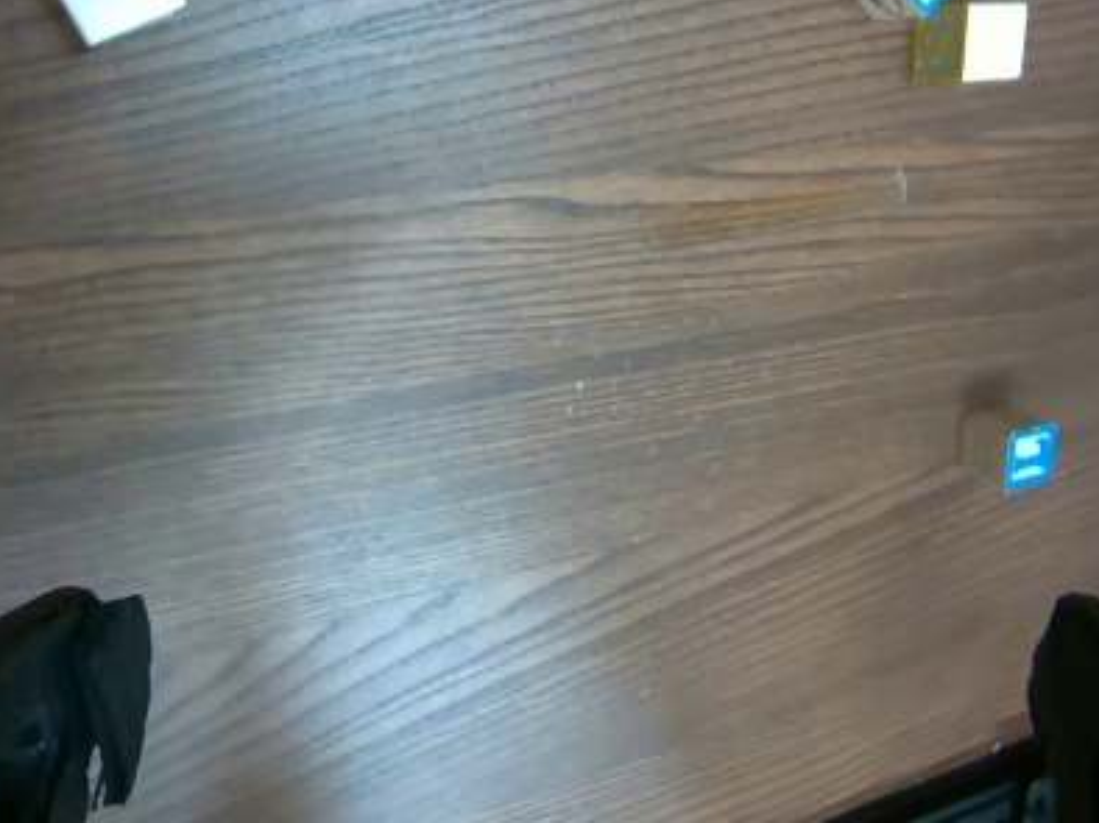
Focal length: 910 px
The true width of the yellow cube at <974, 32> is 3cm.
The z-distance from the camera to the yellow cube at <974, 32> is 36cm.
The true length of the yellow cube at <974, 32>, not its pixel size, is 4cm.
